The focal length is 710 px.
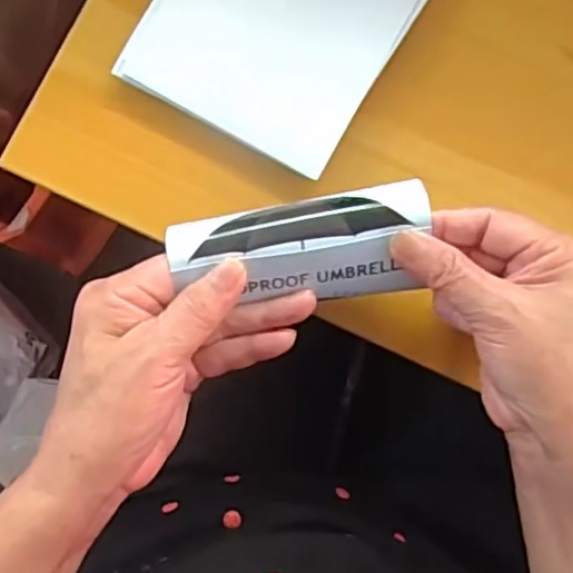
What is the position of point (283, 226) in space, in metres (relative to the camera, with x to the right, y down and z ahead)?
(-0.002, -0.027, 0.317)

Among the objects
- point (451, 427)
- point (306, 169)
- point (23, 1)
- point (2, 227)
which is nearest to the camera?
point (306, 169)

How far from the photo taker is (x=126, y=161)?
37.9 cm

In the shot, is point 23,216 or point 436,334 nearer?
point 436,334

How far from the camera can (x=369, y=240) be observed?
0.319 metres

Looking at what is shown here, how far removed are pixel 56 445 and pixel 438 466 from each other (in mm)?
244

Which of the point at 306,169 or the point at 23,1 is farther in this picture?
the point at 23,1

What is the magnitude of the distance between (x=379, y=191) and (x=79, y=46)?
19.0 centimetres

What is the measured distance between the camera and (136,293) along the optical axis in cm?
30.7

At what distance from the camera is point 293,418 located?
0.459m

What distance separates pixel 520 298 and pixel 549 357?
0.086 feet

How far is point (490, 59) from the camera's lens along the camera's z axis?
39.7 centimetres

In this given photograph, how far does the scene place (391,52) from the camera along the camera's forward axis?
1.245 feet

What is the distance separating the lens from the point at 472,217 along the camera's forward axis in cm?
31.6

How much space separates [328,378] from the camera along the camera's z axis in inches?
18.23

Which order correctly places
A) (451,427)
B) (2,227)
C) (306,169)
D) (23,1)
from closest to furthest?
(306,169) < (451,427) < (23,1) < (2,227)

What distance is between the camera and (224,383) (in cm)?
46.1

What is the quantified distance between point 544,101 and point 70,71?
26.8 centimetres

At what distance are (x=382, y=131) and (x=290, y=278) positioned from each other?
11.0 centimetres

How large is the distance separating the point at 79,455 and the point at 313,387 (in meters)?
0.201

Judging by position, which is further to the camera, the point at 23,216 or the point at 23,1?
the point at 23,216

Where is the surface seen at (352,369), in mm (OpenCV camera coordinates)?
(42, 53, 464)

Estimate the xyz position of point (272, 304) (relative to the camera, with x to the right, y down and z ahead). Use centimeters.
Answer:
(-0.7, 0.8, 32.6)
